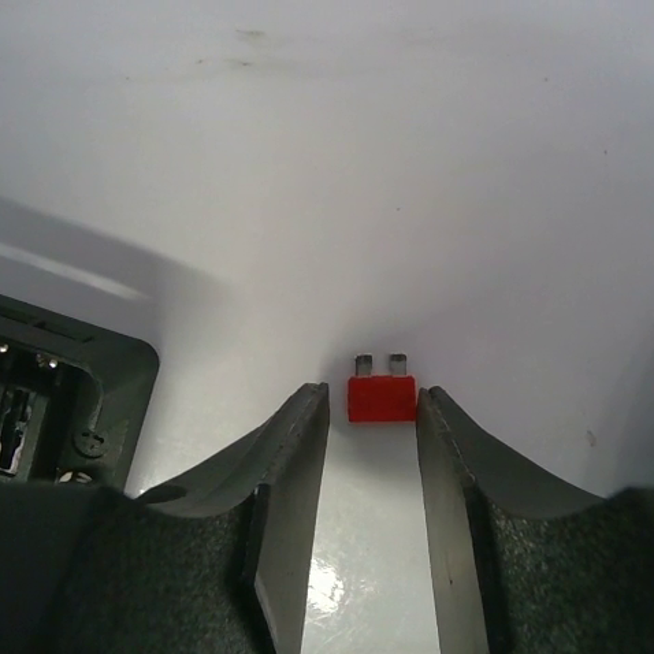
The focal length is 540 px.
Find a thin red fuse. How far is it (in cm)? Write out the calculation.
Position in the image: (375, 397)
Endpoints: (348, 387), (415, 387)
Size in pixels = 415 - 348 = 67 px
True size ~ 1.8 cm
Depth = focal length * true size / size in pixels = 540 * 1.8 / 67 = 14.5 cm
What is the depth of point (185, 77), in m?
0.14
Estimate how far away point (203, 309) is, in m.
0.15
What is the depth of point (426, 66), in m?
0.14
